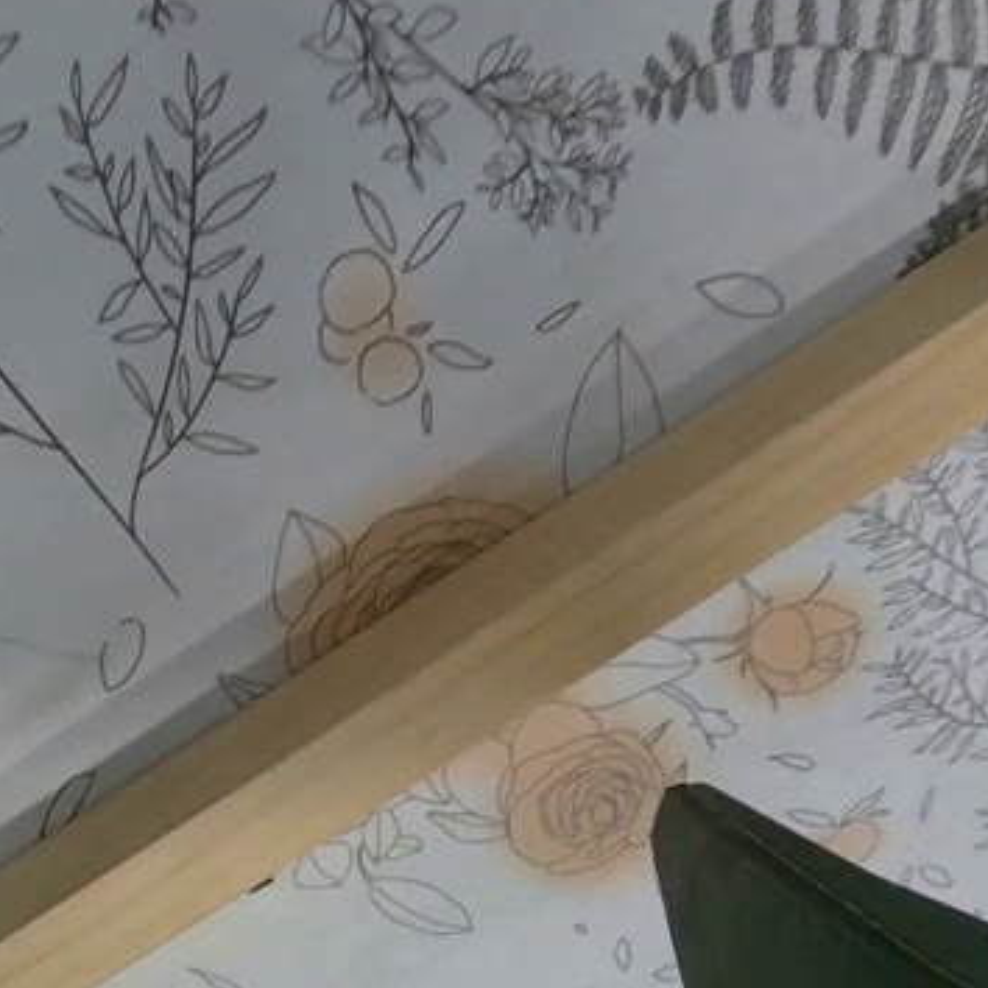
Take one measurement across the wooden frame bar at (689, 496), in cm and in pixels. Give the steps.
True size ≈ 1.9 cm
Endpoints: (660, 451), (741, 575)
Size in pixels = √((741 - 660)² + (575 - 451)²) = 148 px
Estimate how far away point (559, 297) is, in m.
0.145
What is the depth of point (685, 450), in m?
0.153
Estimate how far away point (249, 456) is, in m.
0.147
